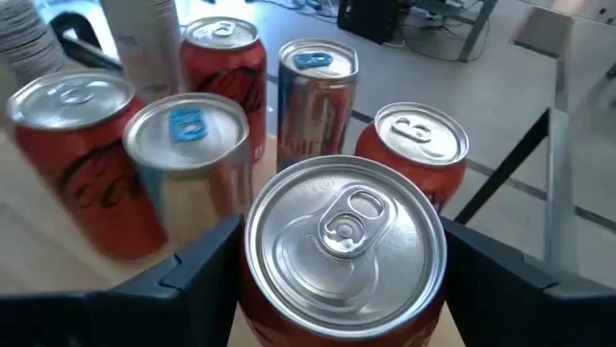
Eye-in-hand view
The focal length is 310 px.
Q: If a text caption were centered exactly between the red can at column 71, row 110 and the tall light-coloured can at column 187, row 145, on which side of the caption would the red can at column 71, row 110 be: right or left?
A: Left
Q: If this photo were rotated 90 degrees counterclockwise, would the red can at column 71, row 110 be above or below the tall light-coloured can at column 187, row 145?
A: Below
